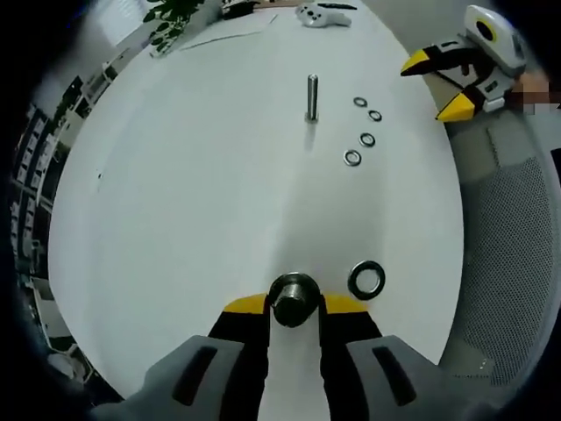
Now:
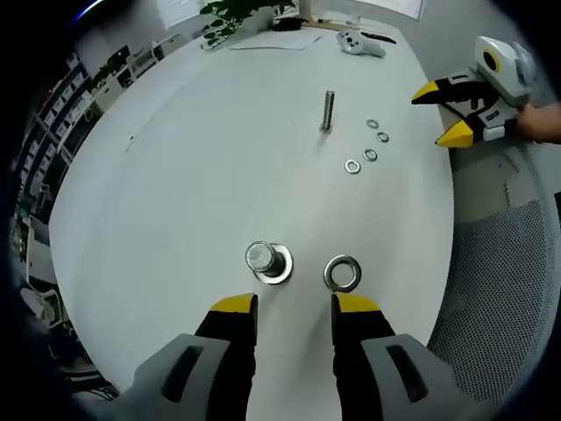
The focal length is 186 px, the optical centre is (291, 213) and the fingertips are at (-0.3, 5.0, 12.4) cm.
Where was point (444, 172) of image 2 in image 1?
[444, 144]
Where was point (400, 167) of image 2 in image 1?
[400, 148]
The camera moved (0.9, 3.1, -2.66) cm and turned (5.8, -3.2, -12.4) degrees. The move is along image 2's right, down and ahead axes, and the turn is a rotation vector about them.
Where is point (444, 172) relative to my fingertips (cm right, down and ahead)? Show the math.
Same point in image 1: (444, 144)
Lens distortion: large, but it mostly cancels out here
Corrected for the turn = (444, 144) rotated by (-5.8, 3.2, 12.4) degrees = (468, 198)
Disparity in y = 198 − 172 = 26 px
Pixels from centre = 198 − 213 = -15 px
Depth = (focal length × move down − pixels from centre × move ahead) ÷ disparity = (186 × 3.1 − (-15) × (-2.66)) ÷ 26 = (576.6 − 39.9) ÷ 26 = 536.7 ÷ 26 = 20.6 cm
Right of the camera ≈ 23.3 cm
Down from the camera ≈ -6.3 cm
From the fingertips = (right, down, depth) − fingertips = (23.3, -6.3, 20.6) − (-0.3, 5.0, 12.4) = (23.6, -11.3, 8.2) cm
Is that point where the fingertips would close? no
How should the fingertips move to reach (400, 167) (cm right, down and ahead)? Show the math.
Same point in image 1: (400, 148)
Lens distortion: large, but it mostly cancels out here
Corrected for the turn = (400, 148) rotated by (-5.8, 3.2, 12.4) degrees = (421, 192)
Disparity in y = 192 − 167 = 25 px
Pixels from centre = 192 − 213 = -21 px
Depth = (focal length × move down − pixels from centre × move ahead) ÷ disparity = (186 × 3.1 − (-21) × (-2.66)) ÷ 25 = (576.6 − 55.86) ÷ 25 = 520.74 ÷ 25 = 20.8 cm
Right of the camera ≈ 14.2 cm
Down from the camera ≈ -6.1 cm
From the fingertips = (right, down, depth) − fingertips = (14.2, -6.1, 20.8) − (-0.3, 5.0, 12.4) = (14.5, -11.1, 8.4) cm
Is that point where the fingertips would close? no
